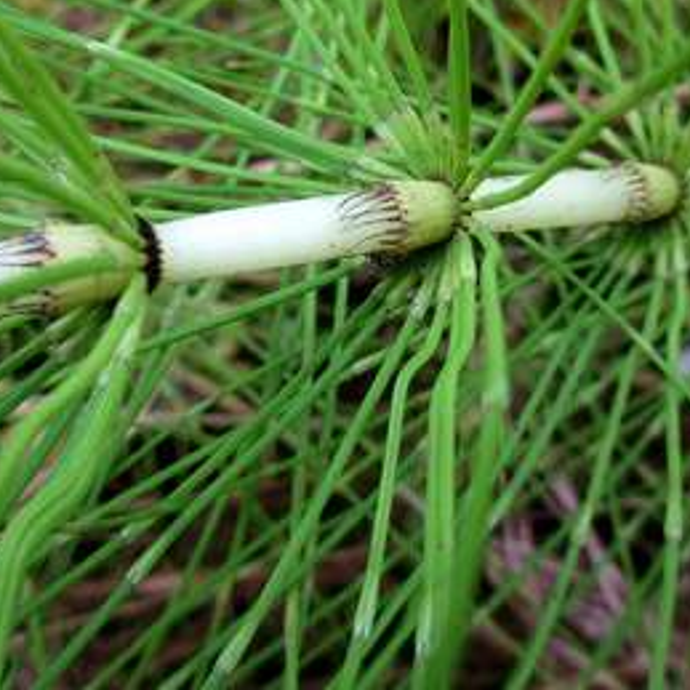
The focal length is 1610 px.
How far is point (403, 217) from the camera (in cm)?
20.9
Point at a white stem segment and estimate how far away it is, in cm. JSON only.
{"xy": [305, 230], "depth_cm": 20.8}
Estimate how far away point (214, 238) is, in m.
0.20
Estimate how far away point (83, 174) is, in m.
0.18
